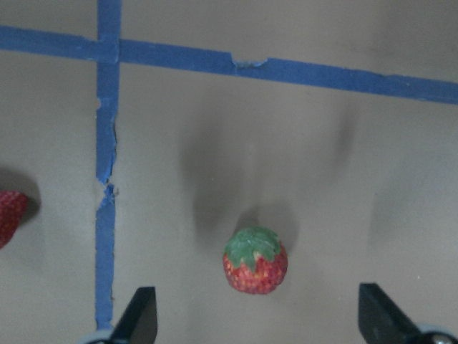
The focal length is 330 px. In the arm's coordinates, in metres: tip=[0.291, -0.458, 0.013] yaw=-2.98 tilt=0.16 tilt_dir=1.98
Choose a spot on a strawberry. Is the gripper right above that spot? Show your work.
Strawberry: pixel (255, 258)
Where the gripper would land: (255, 292)
Gap right in the picture: about 0.000 m
Gap up in the picture: about 0.020 m
Picture right, in the arm's axes = (cos(yaw), sin(yaw)) = (cos(-2.98), sin(-2.98)) = (-0.987, -0.161)
Picture up, in the arm's axes = (-sin(yaw), cos(yaw)) = (0.161, -0.987)
Move = gap right * picture right + gap up * picture up = 0.000 * (-0.987, -0.161) + 0.020 * (0.161, -0.987) = (0.003, -0.020) m
New position = tip + move = (0.291, -0.458) + (0.003, -0.020) = (0.294, -0.478) m
Length of the move = sqrt(0.003^2 + (-0.020)^2) = 0.02022 m
Lined up (within 0.02 m)? 0.02022 >= 0.02, so no
